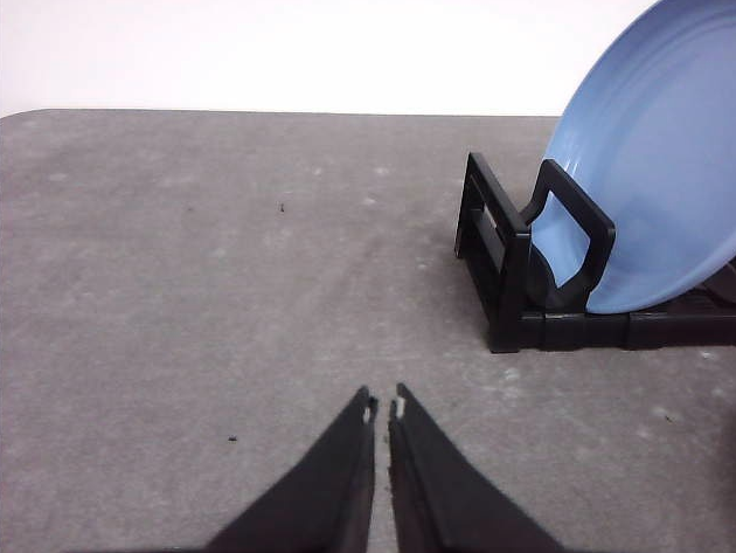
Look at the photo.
Input: How far away from the viewer does the surface at <562, 200> sit?
Output: The depth is 33.6 cm.
Input: How far away from the viewer does the surface at <247, 161> sit?
Output: The depth is 55.5 cm.
Input: How far away from the viewer does the surface at <403, 211> sit?
Output: The depth is 47.0 cm.
Input: How far away from the viewer does the surface at <519, 242> sit?
Output: The depth is 27.3 cm.
